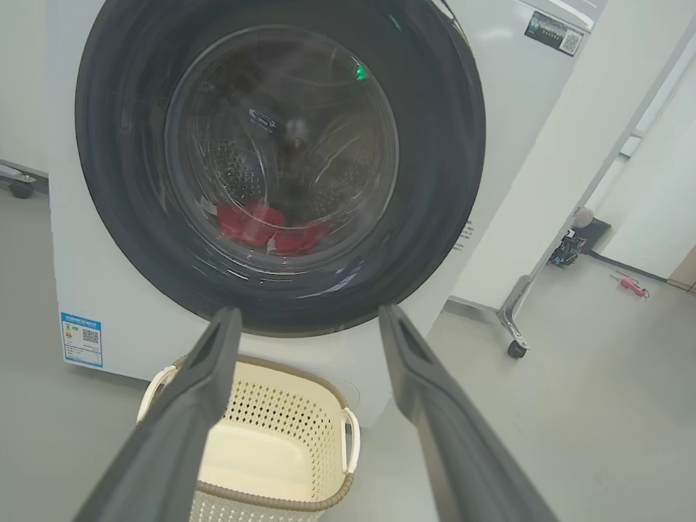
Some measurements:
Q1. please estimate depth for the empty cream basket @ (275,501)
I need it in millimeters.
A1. 380 millimeters.

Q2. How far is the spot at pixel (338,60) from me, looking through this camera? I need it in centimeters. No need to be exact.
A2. Its depth is about 42 centimeters.

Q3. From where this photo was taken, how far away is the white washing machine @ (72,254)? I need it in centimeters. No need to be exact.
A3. 47 centimeters or so.

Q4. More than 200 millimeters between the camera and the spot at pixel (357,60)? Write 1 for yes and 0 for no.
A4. 1

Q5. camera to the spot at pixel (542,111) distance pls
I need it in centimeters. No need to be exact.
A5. I'd estimate 45 centimeters.

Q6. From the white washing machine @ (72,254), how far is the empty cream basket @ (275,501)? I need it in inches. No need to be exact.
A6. Somewhere around 17 inches.

